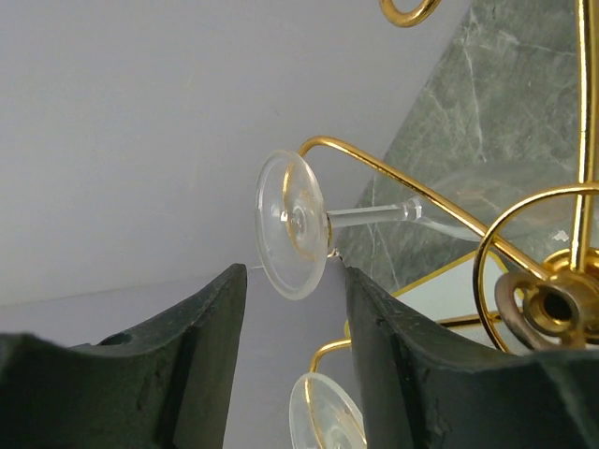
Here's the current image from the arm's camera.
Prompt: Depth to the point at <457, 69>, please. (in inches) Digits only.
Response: 18.5

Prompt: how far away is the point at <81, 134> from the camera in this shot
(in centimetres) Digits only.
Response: 38.4

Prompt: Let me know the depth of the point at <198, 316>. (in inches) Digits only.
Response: 3.7

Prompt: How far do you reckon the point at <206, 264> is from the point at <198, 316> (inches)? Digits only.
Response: 21.6

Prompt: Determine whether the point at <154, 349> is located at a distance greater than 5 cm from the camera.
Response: yep

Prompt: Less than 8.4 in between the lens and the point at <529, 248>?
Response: nope

